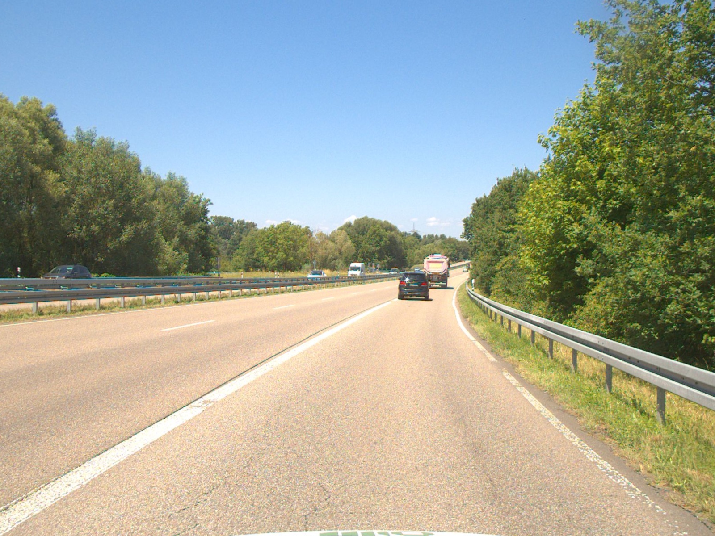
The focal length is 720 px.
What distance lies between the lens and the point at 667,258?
37.3 ft

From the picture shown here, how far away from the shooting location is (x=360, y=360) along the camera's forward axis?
40.3ft

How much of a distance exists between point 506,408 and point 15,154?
149 ft

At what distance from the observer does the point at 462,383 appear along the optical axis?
1025 centimetres

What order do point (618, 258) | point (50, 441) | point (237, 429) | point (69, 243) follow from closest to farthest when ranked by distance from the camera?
point (50, 441), point (237, 429), point (618, 258), point (69, 243)

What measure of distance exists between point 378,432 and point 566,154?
13708mm

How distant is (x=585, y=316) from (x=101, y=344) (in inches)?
417

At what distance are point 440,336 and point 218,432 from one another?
39.1 feet

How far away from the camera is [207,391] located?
28.2 ft

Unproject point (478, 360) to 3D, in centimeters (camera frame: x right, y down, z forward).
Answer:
(218, 158, 1304)

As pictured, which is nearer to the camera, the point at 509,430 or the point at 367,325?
the point at 509,430

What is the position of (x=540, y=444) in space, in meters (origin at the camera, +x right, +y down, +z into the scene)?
(1.68, 1.55, 6.70)

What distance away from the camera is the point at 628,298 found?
43.1ft

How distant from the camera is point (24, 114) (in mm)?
57333

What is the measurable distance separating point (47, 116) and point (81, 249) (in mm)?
11456

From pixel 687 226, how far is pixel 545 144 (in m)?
7.05

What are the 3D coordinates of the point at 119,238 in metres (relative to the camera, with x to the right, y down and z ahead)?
(-20.03, -2.37, 60.36)

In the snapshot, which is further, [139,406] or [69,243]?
[69,243]

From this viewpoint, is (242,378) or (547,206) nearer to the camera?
(242,378)

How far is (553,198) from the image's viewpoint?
1862 centimetres

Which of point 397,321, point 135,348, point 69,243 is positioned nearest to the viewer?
point 135,348

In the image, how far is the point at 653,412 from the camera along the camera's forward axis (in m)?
7.58

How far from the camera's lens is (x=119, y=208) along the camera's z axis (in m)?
64.4
